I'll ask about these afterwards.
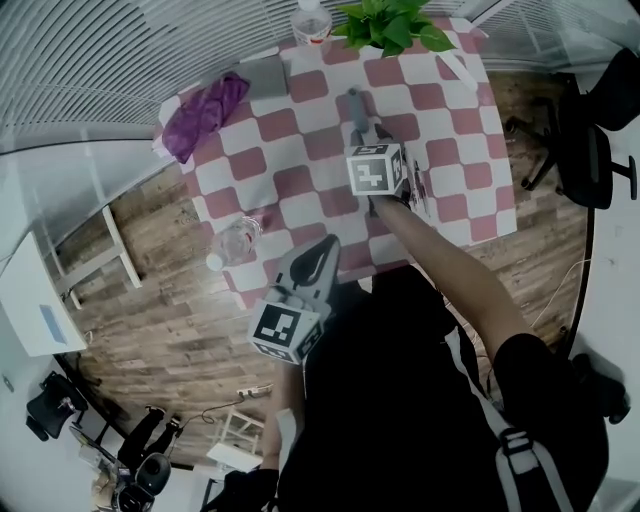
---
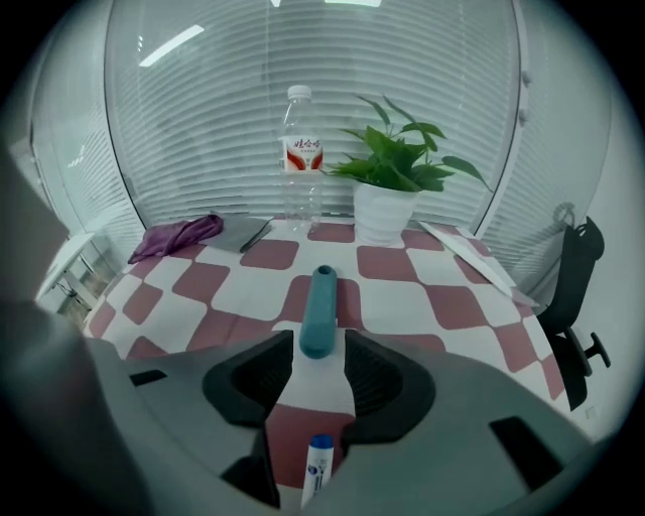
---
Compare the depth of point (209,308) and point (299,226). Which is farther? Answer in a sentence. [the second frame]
Point (299,226) is more distant.
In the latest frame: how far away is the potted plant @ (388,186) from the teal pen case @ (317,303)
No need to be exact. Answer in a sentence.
I get 17 cm.
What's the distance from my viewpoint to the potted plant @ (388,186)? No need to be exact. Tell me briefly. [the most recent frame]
Somewhere near 18 cm.
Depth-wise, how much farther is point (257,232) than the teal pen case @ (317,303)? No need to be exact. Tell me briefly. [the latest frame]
Just about 12 cm.
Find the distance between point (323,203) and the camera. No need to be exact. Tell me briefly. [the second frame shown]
Maybe 34 cm.
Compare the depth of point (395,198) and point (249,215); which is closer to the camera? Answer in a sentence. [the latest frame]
The closer one is point (395,198).
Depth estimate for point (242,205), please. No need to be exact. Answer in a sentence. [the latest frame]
It's roughly 35 cm from the lens.
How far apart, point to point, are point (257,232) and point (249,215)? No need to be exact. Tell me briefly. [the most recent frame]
Roughly 12 cm in a straight line.
